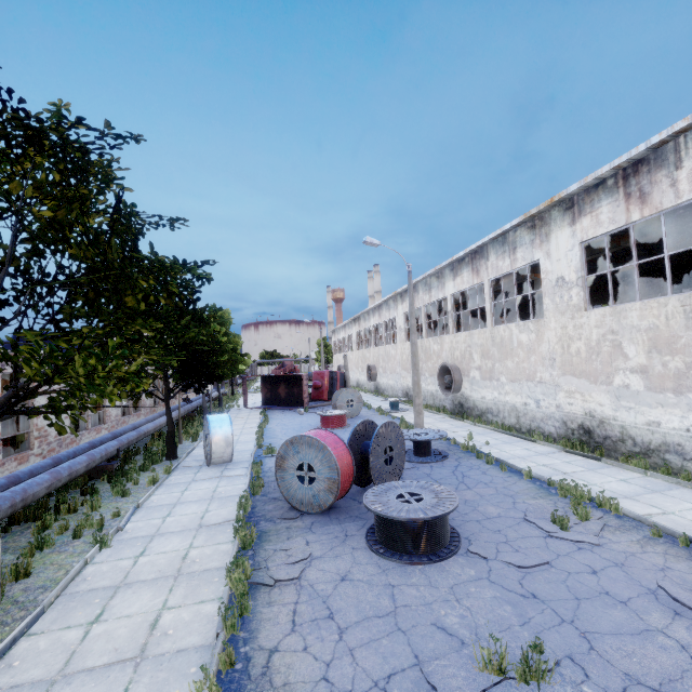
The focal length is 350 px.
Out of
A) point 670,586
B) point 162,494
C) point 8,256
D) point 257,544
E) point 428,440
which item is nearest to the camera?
point 8,256

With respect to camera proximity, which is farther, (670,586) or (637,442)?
(637,442)

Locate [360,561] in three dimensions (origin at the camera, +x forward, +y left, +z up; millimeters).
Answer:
(6883, -290, -4291)

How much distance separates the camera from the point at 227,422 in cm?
1411

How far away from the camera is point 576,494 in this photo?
913cm

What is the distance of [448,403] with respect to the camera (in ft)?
77.8

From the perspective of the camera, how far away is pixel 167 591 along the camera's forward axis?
20.6ft

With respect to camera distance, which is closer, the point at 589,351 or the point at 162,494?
the point at 162,494

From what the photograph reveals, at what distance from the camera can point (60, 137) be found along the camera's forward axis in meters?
3.67

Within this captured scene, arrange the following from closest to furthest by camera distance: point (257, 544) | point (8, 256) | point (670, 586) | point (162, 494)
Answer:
point (8, 256), point (670, 586), point (257, 544), point (162, 494)

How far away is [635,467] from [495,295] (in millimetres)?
24968

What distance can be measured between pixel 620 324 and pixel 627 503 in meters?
6.11

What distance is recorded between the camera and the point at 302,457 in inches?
366

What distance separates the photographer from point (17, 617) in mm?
5809

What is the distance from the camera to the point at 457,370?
72.1ft

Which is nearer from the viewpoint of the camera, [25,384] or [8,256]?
[8,256]

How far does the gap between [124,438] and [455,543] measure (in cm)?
1394

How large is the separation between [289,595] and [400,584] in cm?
196

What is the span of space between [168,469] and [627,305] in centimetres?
1725

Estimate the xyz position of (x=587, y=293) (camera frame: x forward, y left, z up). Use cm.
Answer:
(1319, -921, 200)

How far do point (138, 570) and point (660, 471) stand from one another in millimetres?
14217

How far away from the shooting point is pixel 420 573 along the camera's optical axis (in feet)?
21.0

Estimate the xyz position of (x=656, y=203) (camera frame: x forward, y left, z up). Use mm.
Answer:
(10586, -9511, 4350)
